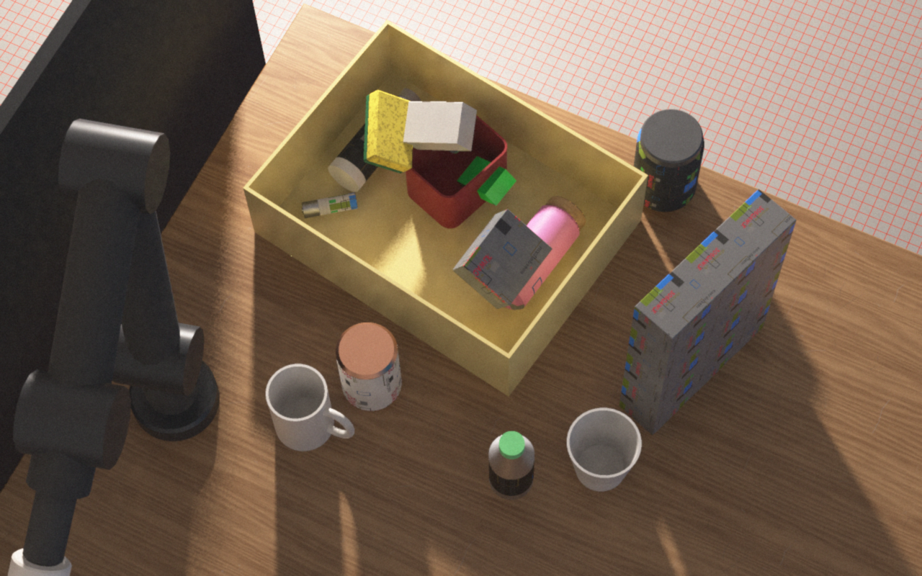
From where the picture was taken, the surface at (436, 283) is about 2.39 m away.
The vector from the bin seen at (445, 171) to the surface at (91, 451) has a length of 0.81 m.
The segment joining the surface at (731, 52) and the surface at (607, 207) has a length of 1.03 m.
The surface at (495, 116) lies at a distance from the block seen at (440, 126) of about 0.13 m.
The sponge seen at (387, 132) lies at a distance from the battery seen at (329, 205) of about 0.14 m.
